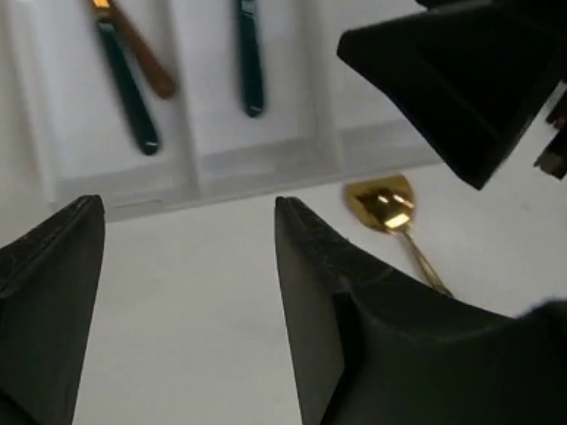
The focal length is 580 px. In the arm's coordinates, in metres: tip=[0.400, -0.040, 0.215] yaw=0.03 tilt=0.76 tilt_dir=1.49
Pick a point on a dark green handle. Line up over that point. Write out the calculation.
Dark green handle: pixel (248, 43)
Where the gripper would land: (164, 128)
Gap right in the picture ≈ 0.050 m
Gap up in the picture ≈ 0.050 m
Picture right, in the arm's axes = (cos(yaw), sin(yaw)) = (cos(0.03), sin(0.03)) = (1.000, 0.030)
Picture up, in the arm's axes = (-sin(yaw), cos(yaw)) = (-0.030, 1.000)
Move = gap right × picture right + gap up × picture up = 0.050 × (1.000, 0.030) + 0.050 × (-0.030, 1.000) = (0.049, 0.052) m
Goal = tip + move = (0.400, -0.040) + (0.049, 0.052) = (0.449, 0.012) m
Length of the move = √(0.049² + 0.052²) = 0.071 m
Lined up before the move (within 0.02 m)? 0.071 ≥ 0.02, so no
